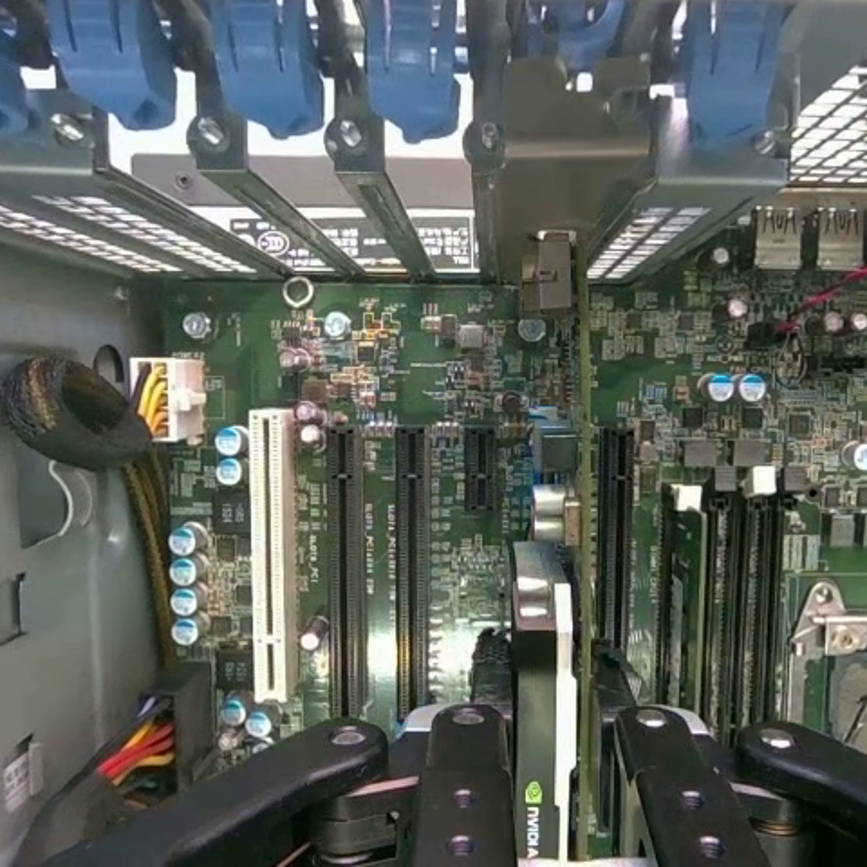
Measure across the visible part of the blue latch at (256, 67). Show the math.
Physical size ≈ 1.2 cm
Opposite edges: (219, 75), (313, 56)
Size in the image = √((313 − 219)² + (75 − 56)²) = 96 px
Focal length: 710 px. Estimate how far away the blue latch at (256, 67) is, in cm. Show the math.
Distance = focal length × physical size / size in the image = 710 × 1.2 / 96 = 8.9 cm
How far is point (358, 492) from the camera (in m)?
0.22
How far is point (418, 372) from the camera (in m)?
0.21
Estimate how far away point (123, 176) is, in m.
0.11
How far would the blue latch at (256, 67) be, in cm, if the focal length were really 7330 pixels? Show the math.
Distance = focal length × physical size / size in the image = 7330 × 1.2 / 96 = 91.6 cm
